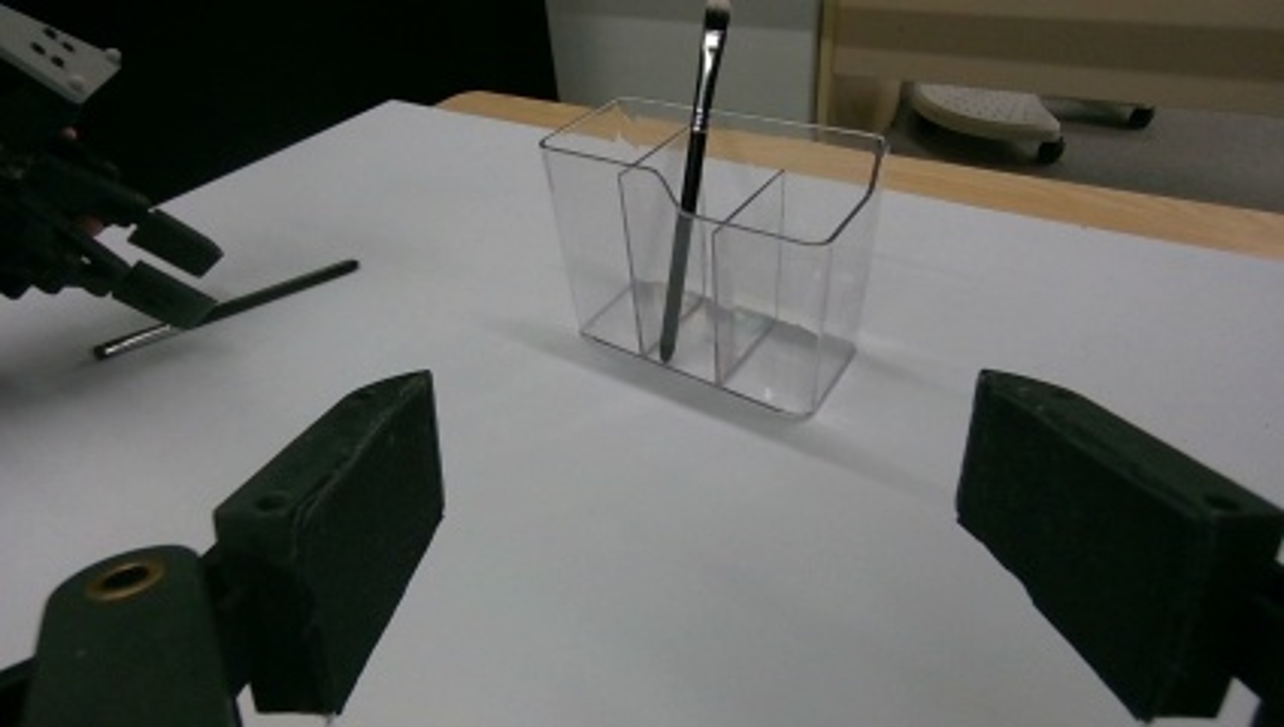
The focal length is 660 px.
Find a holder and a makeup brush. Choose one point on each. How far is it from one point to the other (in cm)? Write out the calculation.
Holder: at (737, 355), depth ~ 27.4 cm
Makeup brush: at (707, 59), depth ~ 27.2 cm
Gap in the image plane ~ 12.4 cm
Depth gap = 27.4 - 27.2 = 0.2 cm
Total distance = sqrt(gap in the image plane**2 + depth gap**2) = sqrt(12.4**2 + 0.2**2) = 12.4 cm
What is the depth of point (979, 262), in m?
0.350
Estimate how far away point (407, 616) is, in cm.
22.5
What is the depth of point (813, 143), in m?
0.260
